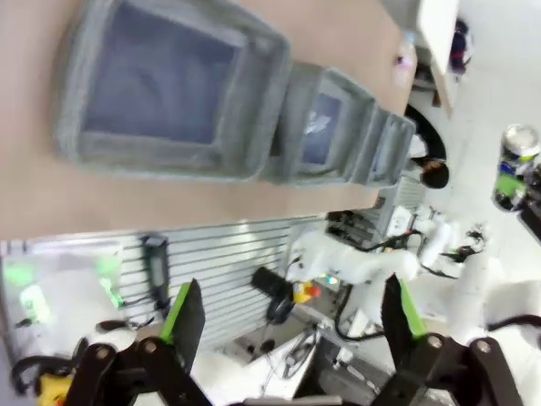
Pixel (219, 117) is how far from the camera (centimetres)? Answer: Roughly 48.3 cm.
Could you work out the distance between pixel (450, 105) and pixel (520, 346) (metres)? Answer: approx 2.654 m
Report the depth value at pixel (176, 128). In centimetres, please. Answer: It's 43.5 cm away.
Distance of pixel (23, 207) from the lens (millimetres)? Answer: Around 304 mm.
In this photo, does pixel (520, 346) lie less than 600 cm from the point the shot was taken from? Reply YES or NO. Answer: YES
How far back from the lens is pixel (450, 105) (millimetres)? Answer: 2577 mm or so.
